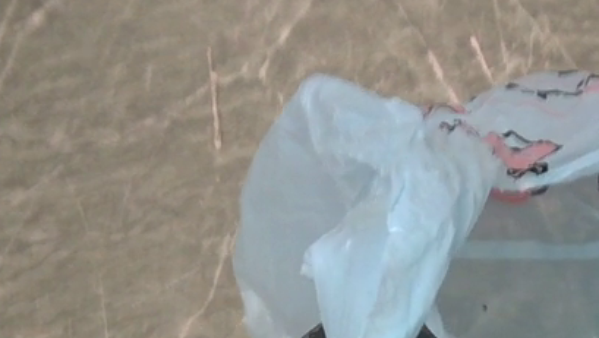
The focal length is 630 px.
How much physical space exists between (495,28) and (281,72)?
188mm

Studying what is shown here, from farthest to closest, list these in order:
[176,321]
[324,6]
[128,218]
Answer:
[324,6]
[128,218]
[176,321]

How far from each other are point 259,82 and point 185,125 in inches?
2.73

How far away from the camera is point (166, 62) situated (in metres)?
0.57

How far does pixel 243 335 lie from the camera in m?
0.42

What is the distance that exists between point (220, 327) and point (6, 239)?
17.6cm

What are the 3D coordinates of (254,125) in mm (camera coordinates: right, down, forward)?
(-33, -34, 518)

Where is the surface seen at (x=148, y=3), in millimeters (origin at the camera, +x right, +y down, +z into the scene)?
(-131, -147, 608)

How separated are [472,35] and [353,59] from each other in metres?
0.10

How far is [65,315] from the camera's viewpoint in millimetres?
453

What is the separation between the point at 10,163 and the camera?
1.737ft

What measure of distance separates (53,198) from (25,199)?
20 mm

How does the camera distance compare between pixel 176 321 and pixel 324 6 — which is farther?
pixel 324 6

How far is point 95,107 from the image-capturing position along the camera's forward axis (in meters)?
0.55

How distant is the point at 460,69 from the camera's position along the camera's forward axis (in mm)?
520

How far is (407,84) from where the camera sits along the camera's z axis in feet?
1.70

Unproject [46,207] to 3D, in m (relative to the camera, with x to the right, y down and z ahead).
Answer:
(-0.183, 0.029, 0.503)

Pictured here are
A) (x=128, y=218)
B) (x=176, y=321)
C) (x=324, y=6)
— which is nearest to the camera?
(x=176, y=321)

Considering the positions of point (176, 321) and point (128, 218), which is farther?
point (128, 218)

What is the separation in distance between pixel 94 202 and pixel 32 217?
0.04 metres

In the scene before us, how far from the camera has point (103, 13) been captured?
0.61 meters

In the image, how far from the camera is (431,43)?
540mm

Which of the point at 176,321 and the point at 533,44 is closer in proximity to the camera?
the point at 176,321
